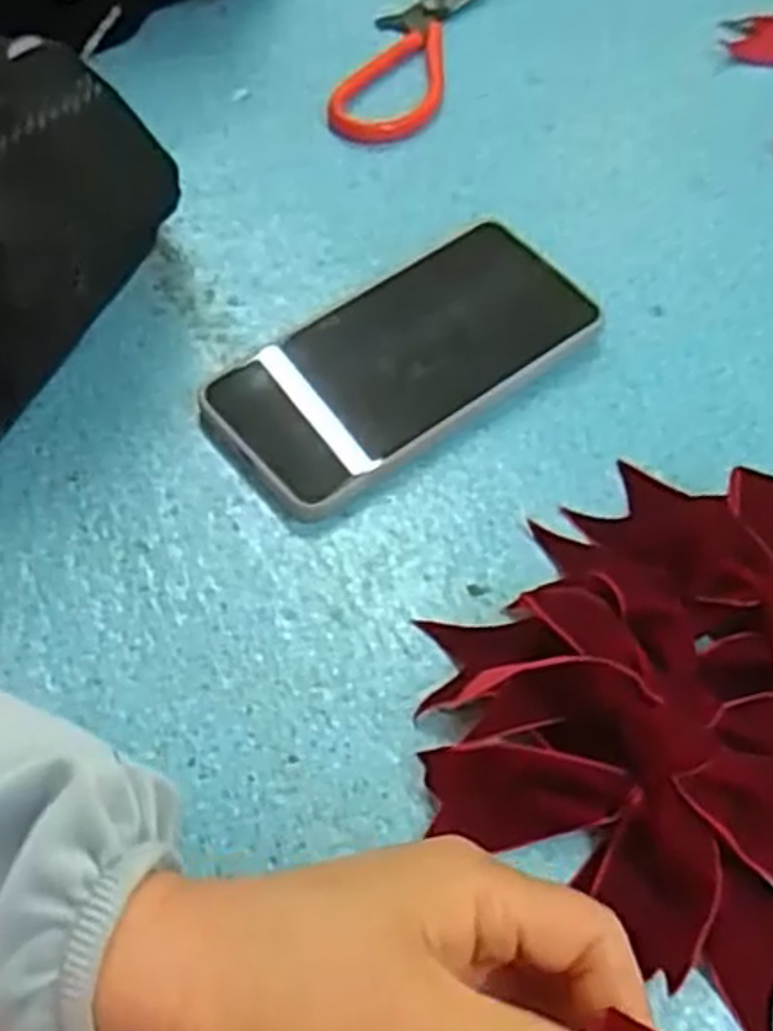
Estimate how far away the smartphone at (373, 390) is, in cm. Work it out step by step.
Edges: (244, 471), (546, 260)
Real size across the view ≈ 15.3 cm
Apparent size = √((546 - 244)² + (471 - 260)²) = 368 px
Focal length ≈ 1040 px
Distance from the camera = focal length · real size / apparent size = 1040 · 15.3 / 368 = 43.2 cm
